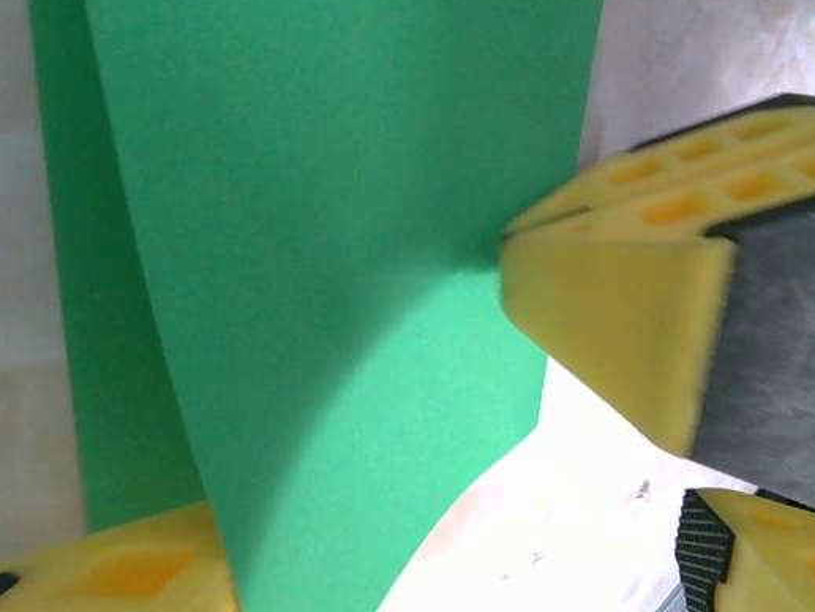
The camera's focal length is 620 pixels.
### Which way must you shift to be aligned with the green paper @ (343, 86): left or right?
Left.

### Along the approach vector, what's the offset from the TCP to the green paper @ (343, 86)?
Approximately 2.4cm.

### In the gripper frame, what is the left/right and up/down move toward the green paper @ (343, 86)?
Left 2.3cm, up 5.9cm.

